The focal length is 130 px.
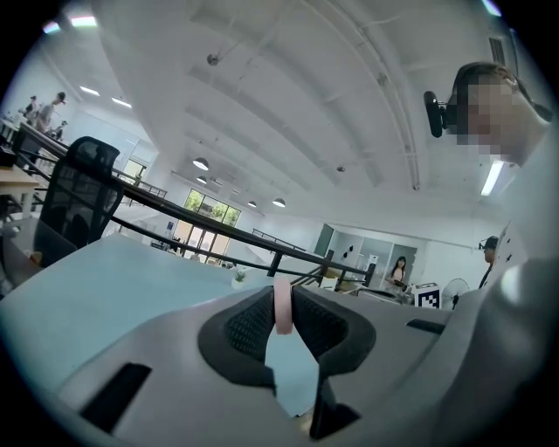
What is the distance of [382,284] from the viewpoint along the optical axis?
152.06 inches

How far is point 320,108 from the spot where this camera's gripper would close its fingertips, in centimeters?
296.9

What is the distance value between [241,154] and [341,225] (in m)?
4.560

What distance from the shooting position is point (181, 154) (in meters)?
5.047

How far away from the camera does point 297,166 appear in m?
4.596

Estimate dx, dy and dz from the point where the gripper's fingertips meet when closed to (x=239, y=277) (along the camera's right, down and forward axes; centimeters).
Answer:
(-20.7, 21.9, 49.3)

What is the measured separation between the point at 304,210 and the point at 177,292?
570.2 centimetres

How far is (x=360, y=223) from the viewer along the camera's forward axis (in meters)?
3.812

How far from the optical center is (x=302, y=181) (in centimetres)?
547.3

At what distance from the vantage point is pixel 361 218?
12.563 feet

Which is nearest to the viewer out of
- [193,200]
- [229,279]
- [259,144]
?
[229,279]

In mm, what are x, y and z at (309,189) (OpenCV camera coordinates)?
(1323, -1491, 5839)

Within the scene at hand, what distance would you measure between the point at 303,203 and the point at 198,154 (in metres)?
5.346

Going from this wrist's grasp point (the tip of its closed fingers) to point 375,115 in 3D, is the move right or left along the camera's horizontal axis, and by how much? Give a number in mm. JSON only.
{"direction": "right", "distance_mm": 1720}

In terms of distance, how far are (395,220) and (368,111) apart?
110.46 inches

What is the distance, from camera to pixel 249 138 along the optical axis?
3897 mm

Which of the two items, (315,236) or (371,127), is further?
(315,236)

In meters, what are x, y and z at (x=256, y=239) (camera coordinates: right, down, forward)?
(-0.186, 0.138, 1.001)

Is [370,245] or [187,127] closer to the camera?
[187,127]

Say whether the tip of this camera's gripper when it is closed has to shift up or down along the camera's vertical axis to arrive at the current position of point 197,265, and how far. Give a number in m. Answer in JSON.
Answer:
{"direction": "down", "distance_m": 0.197}

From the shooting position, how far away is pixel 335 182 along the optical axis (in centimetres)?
461.8

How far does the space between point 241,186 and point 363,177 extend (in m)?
5.707

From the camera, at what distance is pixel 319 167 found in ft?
13.111

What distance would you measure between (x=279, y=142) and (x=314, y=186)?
256.3 cm

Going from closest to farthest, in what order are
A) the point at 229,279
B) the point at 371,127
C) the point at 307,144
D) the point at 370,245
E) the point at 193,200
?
the point at 229,279 → the point at 371,127 → the point at 307,144 → the point at 370,245 → the point at 193,200

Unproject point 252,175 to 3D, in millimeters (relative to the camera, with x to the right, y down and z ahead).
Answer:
(-1246, -2110, 5708)
